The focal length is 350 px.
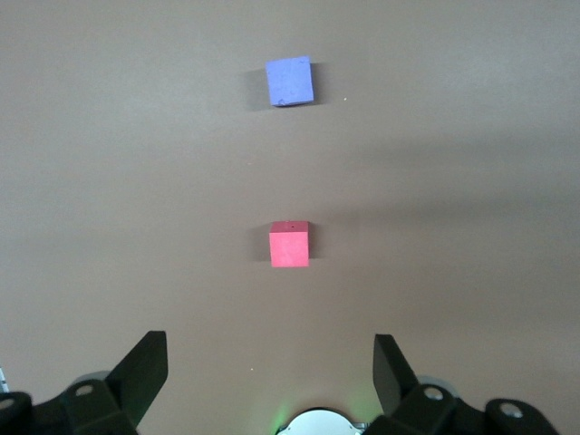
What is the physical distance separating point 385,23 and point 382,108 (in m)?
0.121

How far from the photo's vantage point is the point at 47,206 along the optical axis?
2.024 feet

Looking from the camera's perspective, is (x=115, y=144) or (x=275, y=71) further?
(x=115, y=144)

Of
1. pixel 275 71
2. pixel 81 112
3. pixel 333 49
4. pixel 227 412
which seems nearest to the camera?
pixel 275 71

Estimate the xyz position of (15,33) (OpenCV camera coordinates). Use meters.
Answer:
(-0.427, -0.289, 0.540)

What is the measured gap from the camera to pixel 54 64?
55.0cm

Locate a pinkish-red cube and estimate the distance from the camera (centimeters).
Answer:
[288, 246], 55.9 centimeters

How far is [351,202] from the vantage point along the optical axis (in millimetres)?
594

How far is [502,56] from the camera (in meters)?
0.522

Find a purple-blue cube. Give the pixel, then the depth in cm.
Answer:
(290, 82), 48.7 cm

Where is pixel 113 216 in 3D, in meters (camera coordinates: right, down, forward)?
(-0.316, -0.009, 0.617)

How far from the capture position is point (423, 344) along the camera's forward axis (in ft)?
2.182

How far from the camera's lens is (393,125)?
0.556 metres

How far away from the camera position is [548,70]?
524 mm

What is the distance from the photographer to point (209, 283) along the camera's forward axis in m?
0.647

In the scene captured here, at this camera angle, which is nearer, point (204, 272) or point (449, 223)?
point (449, 223)

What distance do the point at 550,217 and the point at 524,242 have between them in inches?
2.23

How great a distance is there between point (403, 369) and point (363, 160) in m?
0.484

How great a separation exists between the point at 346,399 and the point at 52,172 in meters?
0.696
